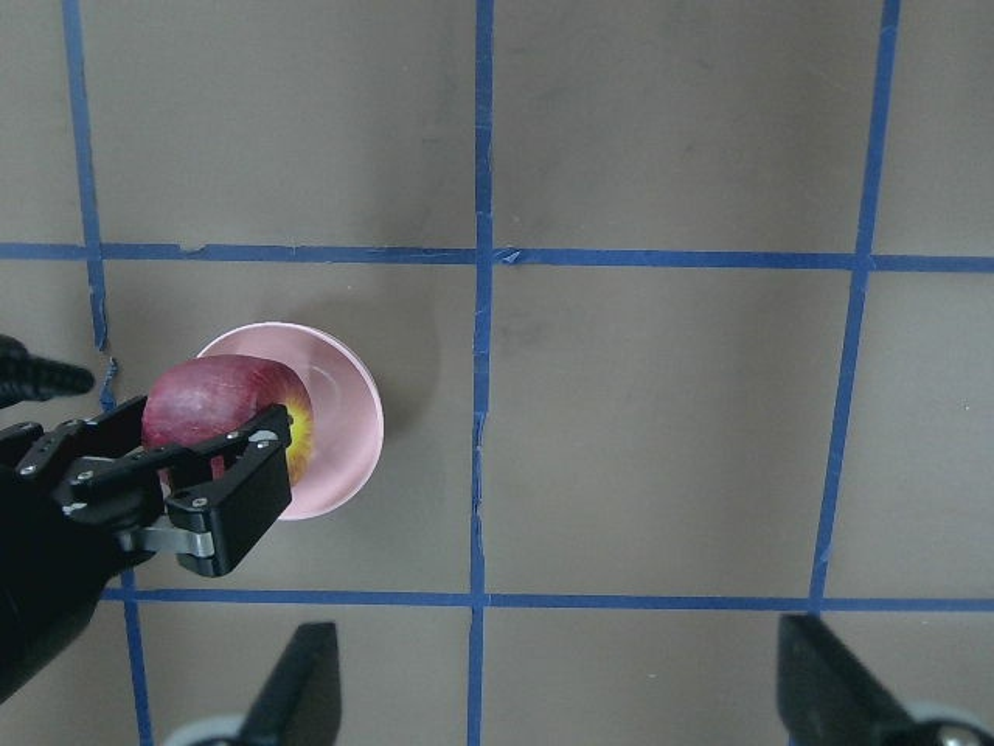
I'm trying to aim at the apple near <210, 420> — tell me the sideways and up/down shift. Report lengths in cm.
left 14.2 cm / up 2.1 cm
Relative to the hand, does the bowl near <351, 437> fall on the left or right?
left
The bowl near <351, 437>: how far in front of the fingers, along the direction the hand points (cm)?
29.1 cm
Suppose you drive the end effector forward by 11 cm. Would you still come up short of the apple near <210, 420>? (Y/N)
Y
